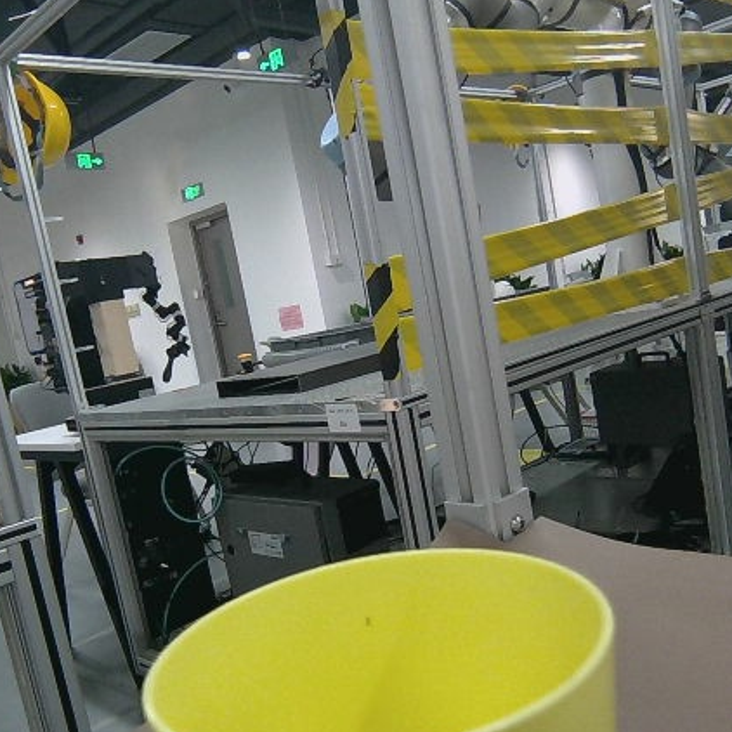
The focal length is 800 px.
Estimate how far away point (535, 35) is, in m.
1.63
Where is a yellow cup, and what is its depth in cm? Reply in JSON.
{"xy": [408, 687], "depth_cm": 16.0}
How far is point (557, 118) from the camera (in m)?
1.68
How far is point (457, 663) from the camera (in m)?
0.16
